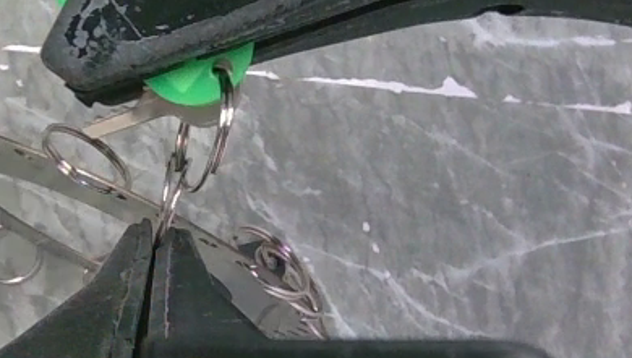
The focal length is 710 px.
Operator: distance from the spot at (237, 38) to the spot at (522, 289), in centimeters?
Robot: It's about 29.6cm.
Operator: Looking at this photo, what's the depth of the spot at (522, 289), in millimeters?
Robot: I'd say 379mm.
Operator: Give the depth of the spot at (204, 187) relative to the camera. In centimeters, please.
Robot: I'd say 30.1cm.
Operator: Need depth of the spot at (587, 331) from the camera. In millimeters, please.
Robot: It's 396mm away.
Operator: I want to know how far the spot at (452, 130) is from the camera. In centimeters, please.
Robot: I'd say 37.3cm.
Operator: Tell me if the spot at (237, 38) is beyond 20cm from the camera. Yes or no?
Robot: No
